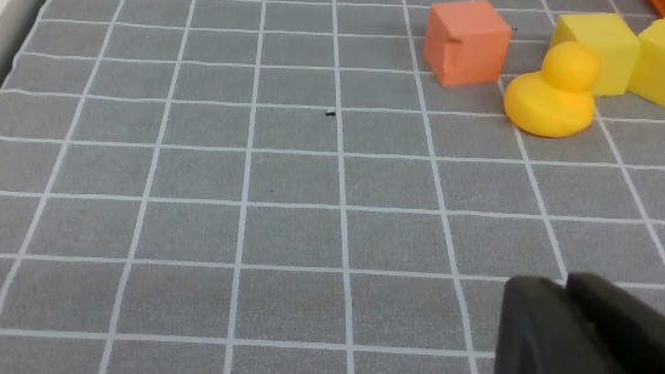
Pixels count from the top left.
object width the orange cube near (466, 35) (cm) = 5.3
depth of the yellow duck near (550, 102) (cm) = 41.8
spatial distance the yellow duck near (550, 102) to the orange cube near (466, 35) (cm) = 6.3
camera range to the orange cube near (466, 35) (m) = 0.442
